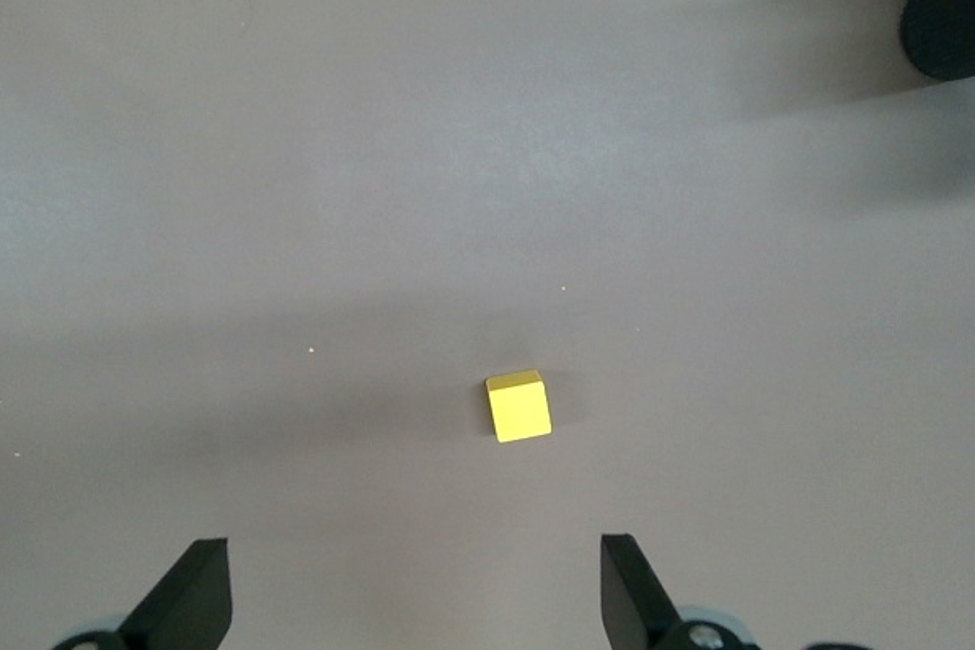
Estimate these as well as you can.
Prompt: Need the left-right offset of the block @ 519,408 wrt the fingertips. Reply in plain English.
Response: The horizontal offset in the image from the tool tip to the block @ 519,408 is 0.070 m right.

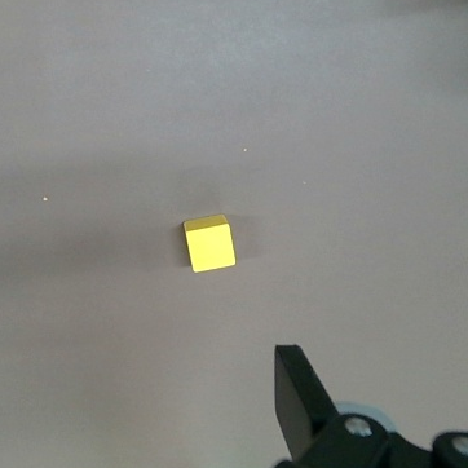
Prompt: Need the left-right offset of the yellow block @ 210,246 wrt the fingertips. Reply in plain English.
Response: The horizontal offset in the image from the tool tip to the yellow block @ 210,246 is 0.070 m right.

